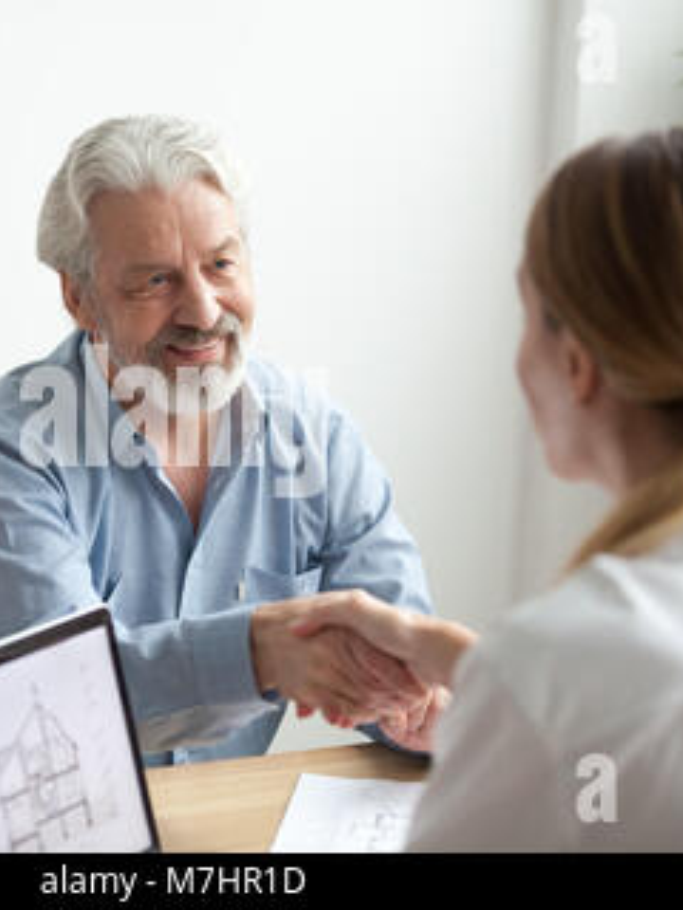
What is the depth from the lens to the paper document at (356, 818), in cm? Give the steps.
Edges: (284, 812), (411, 821)
Actual size across the view ≈ 13.1 cm
Size in the image = √((411 - 284)² + (821 - 812)²) = 127 px
Focal length ≈ 1330 px
Distance = focal length · actual size / size in the image = 1330 · 13.1 / 127 = 137.2 cm
